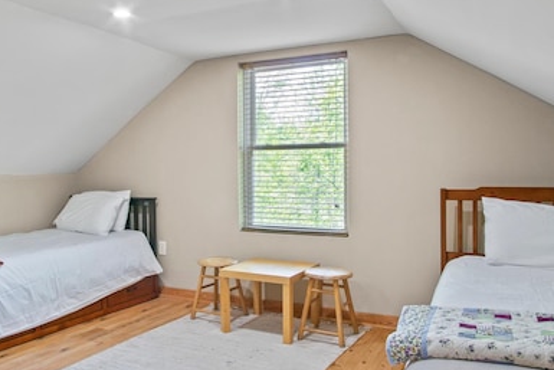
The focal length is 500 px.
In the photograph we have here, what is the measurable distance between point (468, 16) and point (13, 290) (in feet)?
10.1

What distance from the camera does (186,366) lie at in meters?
2.96

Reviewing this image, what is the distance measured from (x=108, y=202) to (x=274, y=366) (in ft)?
7.51

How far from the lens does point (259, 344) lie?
3.37 m

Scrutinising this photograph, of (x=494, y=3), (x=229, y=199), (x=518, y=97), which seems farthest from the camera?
(x=229, y=199)

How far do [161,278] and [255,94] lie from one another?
1.94 m

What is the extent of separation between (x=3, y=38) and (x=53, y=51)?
39 centimetres

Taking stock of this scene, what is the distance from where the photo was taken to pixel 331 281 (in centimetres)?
357

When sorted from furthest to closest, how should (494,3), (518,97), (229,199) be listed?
(229,199), (518,97), (494,3)

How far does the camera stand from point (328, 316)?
13.2ft

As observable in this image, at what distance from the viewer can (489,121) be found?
3.54 metres

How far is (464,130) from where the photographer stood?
361 centimetres

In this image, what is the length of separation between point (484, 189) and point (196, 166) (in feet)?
7.81

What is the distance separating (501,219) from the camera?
10.4 ft

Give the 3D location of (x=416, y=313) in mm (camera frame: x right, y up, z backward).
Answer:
(549, -508, -2016)

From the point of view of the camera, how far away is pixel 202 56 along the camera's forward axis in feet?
14.2

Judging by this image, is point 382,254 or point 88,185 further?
point 88,185

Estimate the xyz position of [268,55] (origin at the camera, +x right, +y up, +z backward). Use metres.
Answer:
(-0.08, 1.10, -4.20)

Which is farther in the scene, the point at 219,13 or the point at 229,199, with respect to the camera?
the point at 229,199

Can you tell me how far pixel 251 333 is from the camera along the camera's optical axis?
3609 mm

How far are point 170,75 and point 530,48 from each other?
10.2ft

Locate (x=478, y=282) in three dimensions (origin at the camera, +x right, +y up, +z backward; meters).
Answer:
(1.03, -0.50, -2.62)

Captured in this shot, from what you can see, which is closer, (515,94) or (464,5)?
(464,5)
